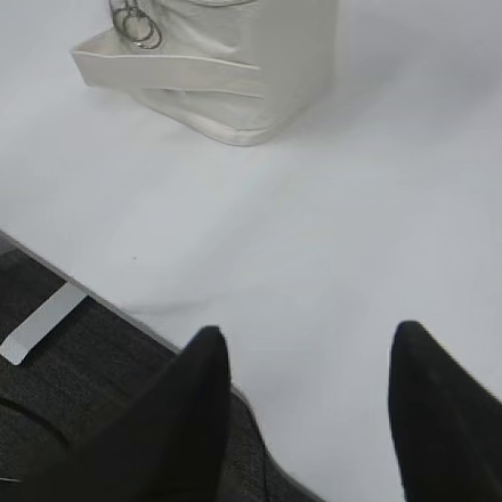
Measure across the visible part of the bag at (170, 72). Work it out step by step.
Physical span ≈ 20.0 cm
Endpoints: (81, 72), (332, 72)
Apparent span = 332 − 81 = 251 px
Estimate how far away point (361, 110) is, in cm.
47.5
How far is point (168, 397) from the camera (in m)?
0.088
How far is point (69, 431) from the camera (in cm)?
108.9
